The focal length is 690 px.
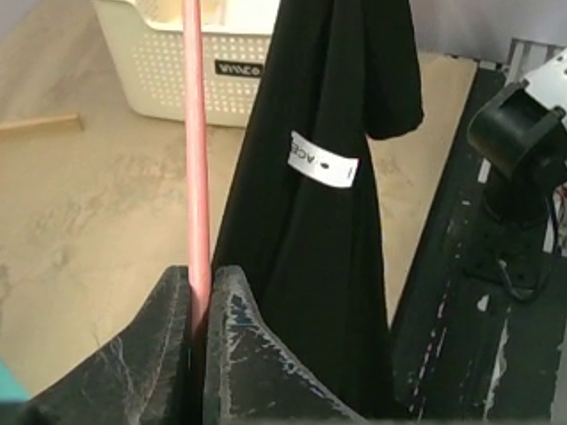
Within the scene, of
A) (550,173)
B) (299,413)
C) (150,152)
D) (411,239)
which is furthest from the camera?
(150,152)

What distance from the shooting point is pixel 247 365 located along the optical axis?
0.298ft

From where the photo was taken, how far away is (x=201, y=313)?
118 mm

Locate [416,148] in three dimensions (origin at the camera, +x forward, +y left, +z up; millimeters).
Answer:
(831, -158, 77)

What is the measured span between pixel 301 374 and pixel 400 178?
28.59 inches

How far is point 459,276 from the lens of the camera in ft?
2.31

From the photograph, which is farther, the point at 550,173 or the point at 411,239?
the point at 411,239

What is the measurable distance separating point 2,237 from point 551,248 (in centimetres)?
59.5

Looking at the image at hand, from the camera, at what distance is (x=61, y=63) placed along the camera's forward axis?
0.99m

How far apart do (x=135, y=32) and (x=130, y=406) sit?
74.2 centimetres

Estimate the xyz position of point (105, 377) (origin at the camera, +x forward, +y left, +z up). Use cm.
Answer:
(8.6, 2.2, -2.0)

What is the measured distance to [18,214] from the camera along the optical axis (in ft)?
2.62

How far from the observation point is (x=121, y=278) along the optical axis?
73.1 centimetres

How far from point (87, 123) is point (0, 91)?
0.17 meters

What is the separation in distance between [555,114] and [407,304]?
0.739ft

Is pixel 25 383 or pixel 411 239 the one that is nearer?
pixel 25 383

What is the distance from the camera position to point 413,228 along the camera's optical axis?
754mm

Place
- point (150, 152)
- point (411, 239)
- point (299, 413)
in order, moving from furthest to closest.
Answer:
point (150, 152) → point (411, 239) → point (299, 413)

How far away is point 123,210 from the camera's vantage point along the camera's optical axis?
79.2 centimetres

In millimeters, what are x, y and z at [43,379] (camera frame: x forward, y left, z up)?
(659, 230, -159)

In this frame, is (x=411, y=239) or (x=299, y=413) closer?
(x=299, y=413)

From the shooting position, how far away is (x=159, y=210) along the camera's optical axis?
789 millimetres
